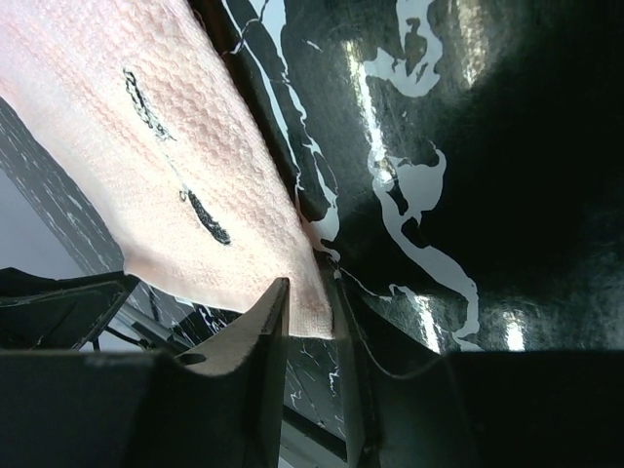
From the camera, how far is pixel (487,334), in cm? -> 11.4 centimeters
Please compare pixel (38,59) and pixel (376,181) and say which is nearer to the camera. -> Pixel (376,181)
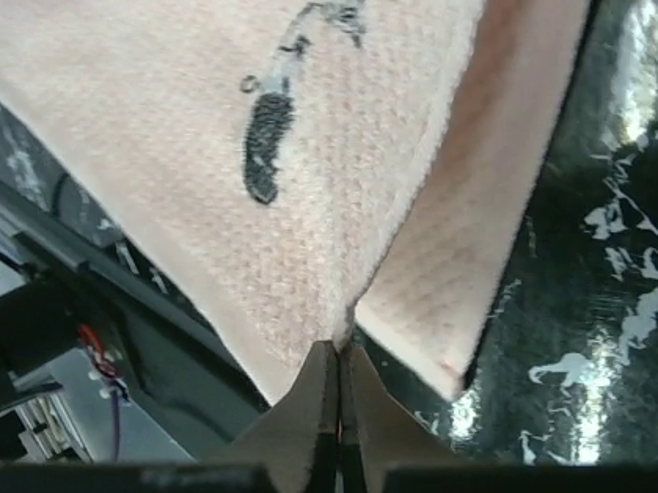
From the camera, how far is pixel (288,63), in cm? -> 16.3 centimeters
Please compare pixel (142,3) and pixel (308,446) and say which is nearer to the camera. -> Pixel (308,446)
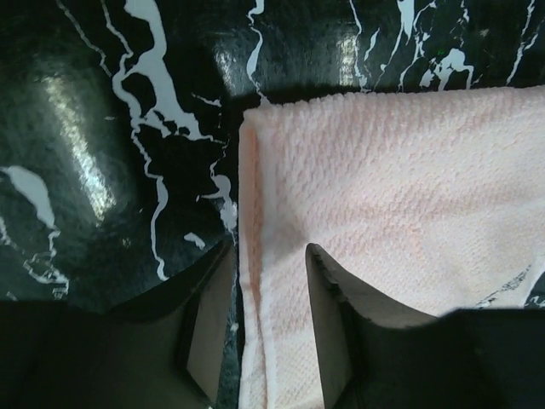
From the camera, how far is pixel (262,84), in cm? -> 12.8 centimeters
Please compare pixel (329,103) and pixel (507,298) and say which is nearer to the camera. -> Pixel (329,103)
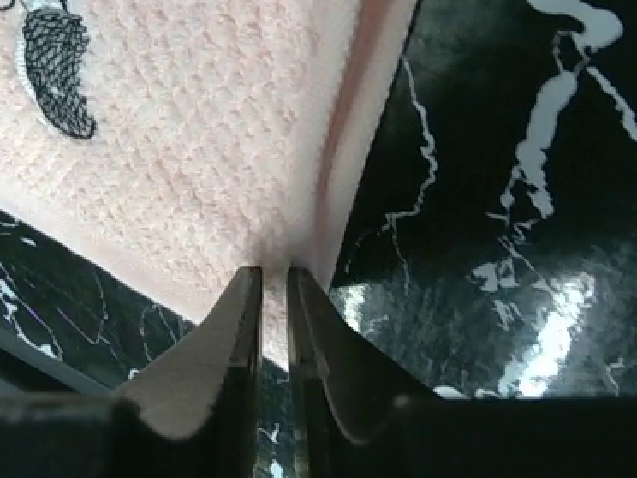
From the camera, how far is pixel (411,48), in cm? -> 10.6 centimeters
